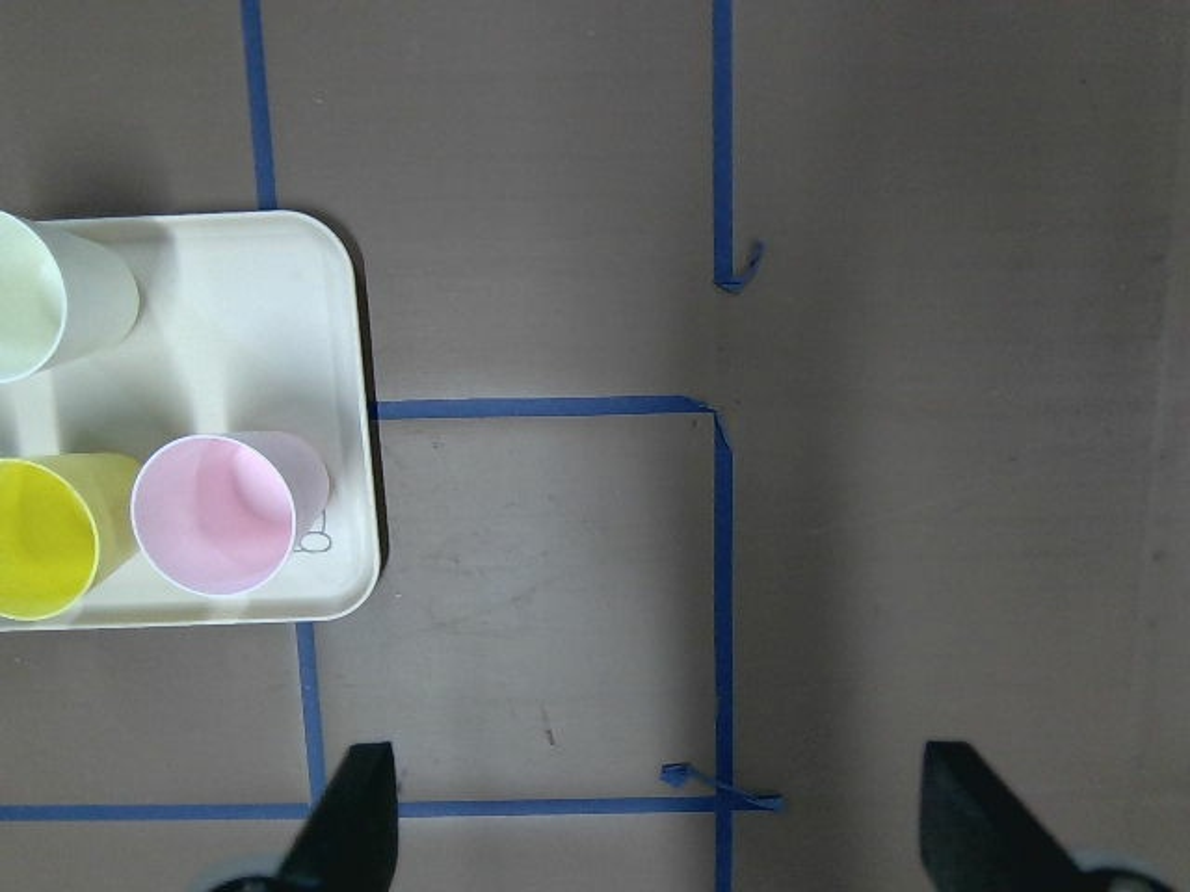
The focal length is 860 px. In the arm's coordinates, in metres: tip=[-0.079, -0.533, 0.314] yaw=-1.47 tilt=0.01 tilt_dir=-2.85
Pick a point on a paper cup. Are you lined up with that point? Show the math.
Paper cup: pixel (225, 502)
Where the gripper would land: (625, 482)
Offset right in the picture ≈ -0.216 m
Offset up in the picture ≈ -0.003 m
Picture right, in the arm's axes = (cos(yaw), sin(yaw)) = (cos(-1.47), sin(-1.47)) = (0.101, -0.995)
Picture up, in the arm's axes = (-sin(yaw), cos(yaw)) = (0.995, 0.101)
Move = offset right × picture right + offset up × picture up = -0.216 × (0.101, -0.995) + (-0.003) × (0.995, 0.101) = (-0.025, 0.215) m
New position = tip + move = (-0.079, -0.533) + (-0.025, 0.215) = (-0.104, -0.318) m
Distance to move = √((-0.025)² + 0.215²) = 0.216 m
Lined up (within 0.02 m)? 0.216 ≥ 0.02, so no
